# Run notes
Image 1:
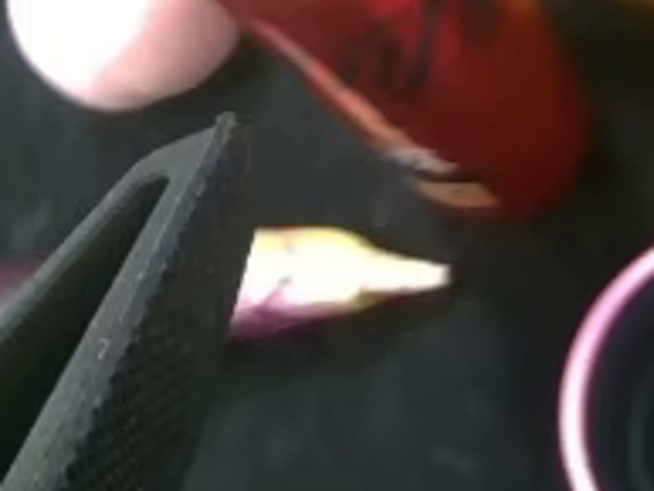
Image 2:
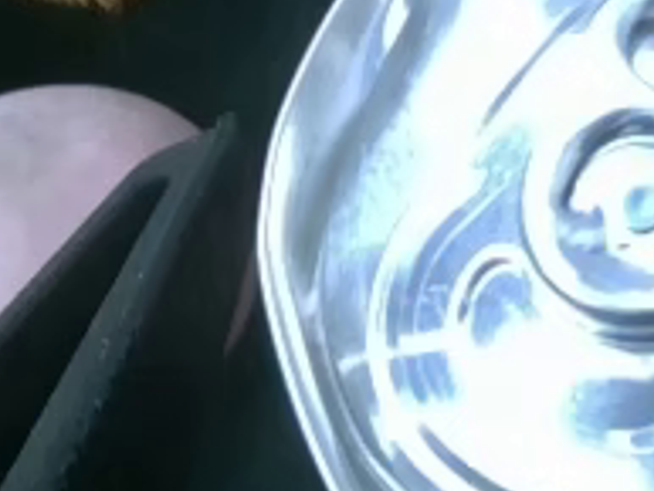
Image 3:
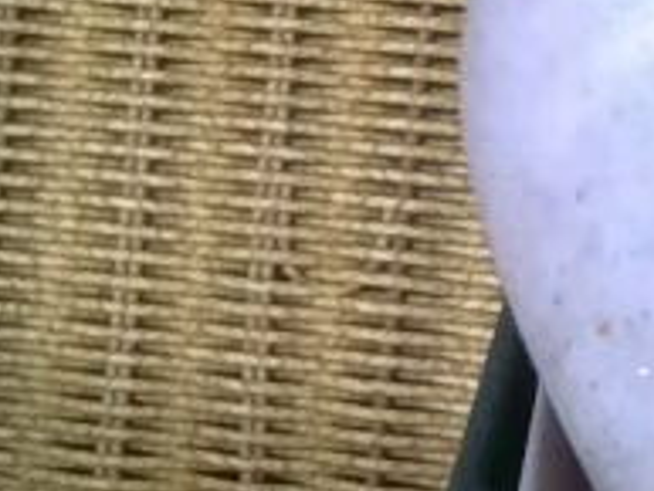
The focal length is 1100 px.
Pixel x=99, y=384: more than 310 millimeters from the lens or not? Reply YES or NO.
NO

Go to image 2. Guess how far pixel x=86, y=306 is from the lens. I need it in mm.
106

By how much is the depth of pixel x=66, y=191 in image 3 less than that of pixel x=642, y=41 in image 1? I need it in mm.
70

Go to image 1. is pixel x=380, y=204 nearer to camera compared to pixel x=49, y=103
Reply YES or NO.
YES

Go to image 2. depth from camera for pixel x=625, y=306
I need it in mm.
82

